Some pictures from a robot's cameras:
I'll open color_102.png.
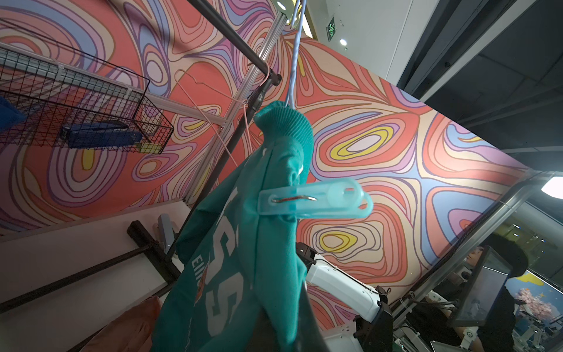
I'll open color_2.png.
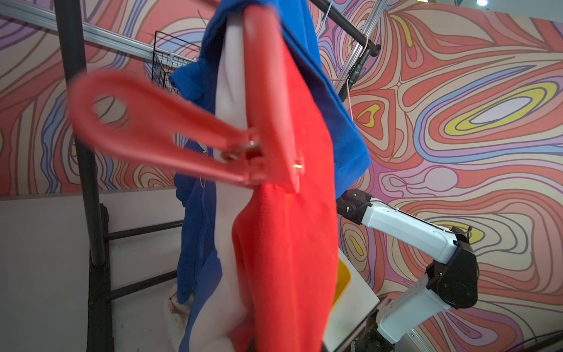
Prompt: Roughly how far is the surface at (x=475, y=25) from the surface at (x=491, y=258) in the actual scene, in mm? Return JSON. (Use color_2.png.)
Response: {"estimate_mm": 689}

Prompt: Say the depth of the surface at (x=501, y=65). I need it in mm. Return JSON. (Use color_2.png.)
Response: {"estimate_mm": 585}

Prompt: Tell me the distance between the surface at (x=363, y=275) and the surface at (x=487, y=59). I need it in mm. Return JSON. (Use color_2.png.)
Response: {"estimate_mm": 869}

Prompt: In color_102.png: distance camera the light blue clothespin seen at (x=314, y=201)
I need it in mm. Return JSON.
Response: {"estimate_mm": 81}

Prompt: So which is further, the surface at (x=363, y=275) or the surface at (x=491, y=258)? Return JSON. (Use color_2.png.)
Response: {"estimate": "surface at (x=363, y=275)"}

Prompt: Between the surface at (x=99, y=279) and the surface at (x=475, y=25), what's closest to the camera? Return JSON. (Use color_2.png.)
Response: {"estimate": "surface at (x=99, y=279)"}

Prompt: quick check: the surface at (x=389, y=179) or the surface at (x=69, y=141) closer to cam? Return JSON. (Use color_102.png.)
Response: {"estimate": "surface at (x=69, y=141)"}

